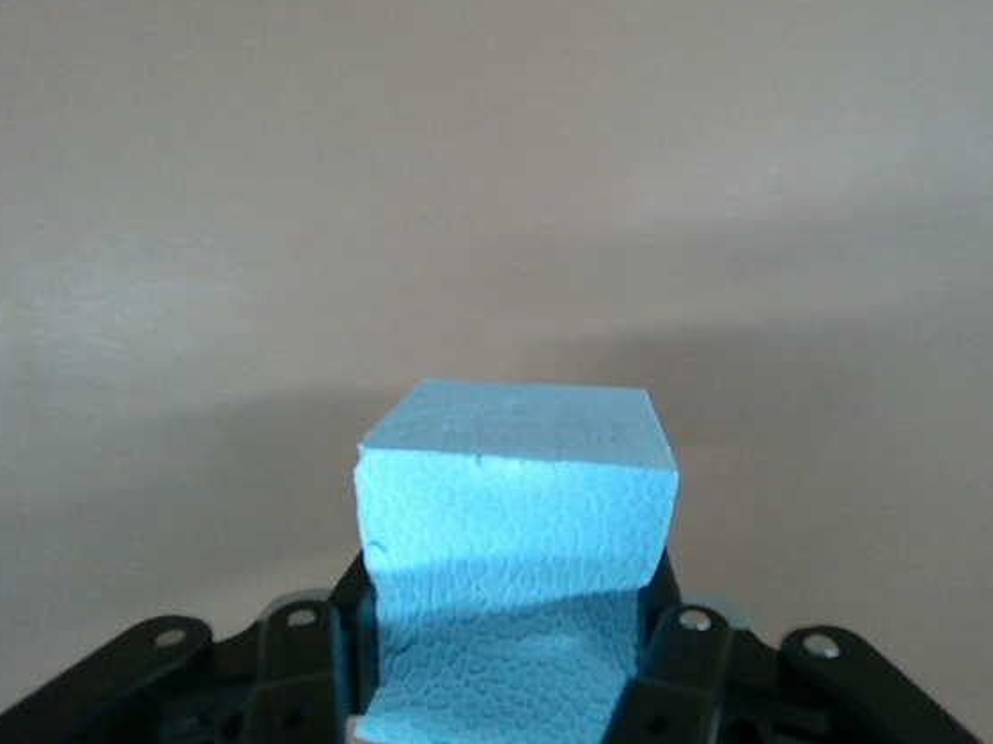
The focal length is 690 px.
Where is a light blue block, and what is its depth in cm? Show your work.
Position in the image: (516, 500)
Edge pixels: (366, 562), (656, 562)
Size in the image = 656 - 366 = 290 px
True size ≈ 5.5 cm
Distance from the camera = focal length × true size / size in the image = 690 × 5.5 / 290 = 13.1 cm
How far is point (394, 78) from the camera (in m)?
0.298
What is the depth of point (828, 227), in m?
0.335
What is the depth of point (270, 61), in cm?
28.9
